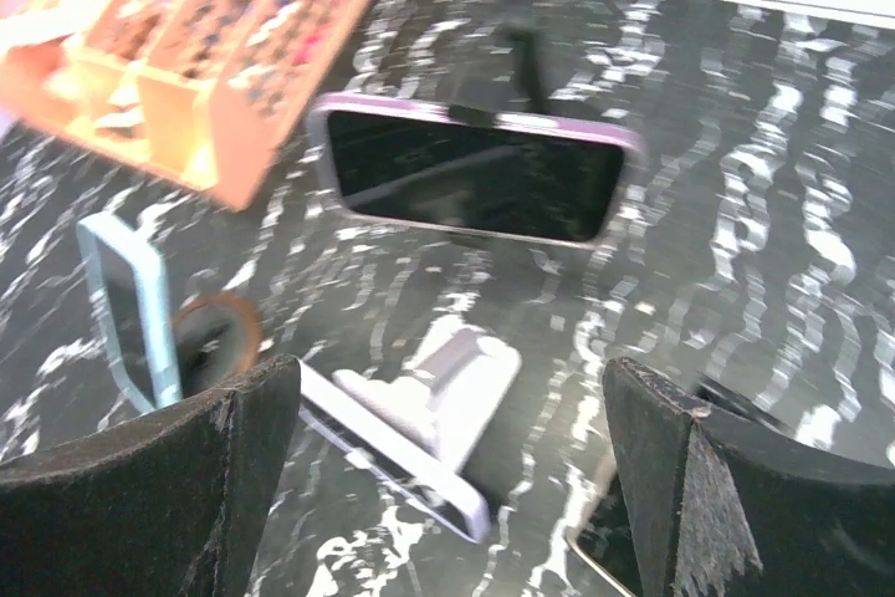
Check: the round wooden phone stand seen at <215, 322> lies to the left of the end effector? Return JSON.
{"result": true}
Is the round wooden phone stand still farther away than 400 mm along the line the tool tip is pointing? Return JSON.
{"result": false}
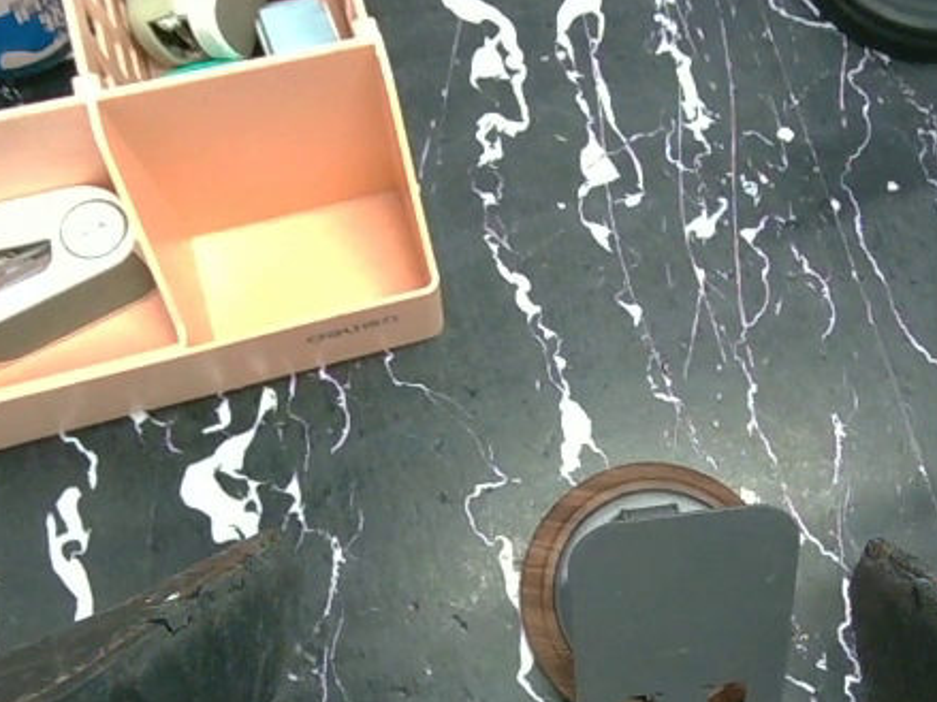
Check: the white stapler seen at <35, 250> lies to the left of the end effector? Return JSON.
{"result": true}
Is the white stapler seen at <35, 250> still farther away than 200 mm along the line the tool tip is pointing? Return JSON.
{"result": false}
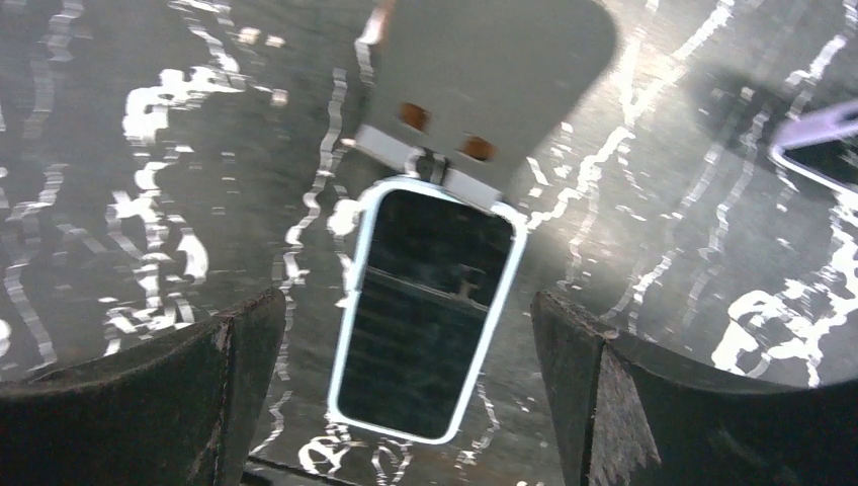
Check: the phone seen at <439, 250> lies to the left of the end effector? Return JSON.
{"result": false}
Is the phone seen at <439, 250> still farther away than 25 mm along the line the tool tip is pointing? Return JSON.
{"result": true}
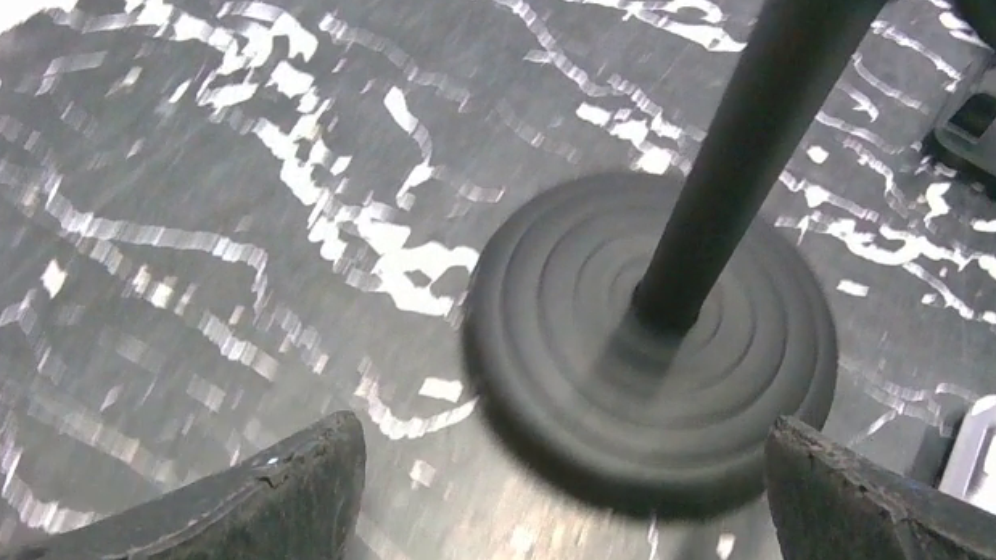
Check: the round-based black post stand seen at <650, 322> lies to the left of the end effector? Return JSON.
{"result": false}
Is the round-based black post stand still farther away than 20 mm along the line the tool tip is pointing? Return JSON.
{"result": true}
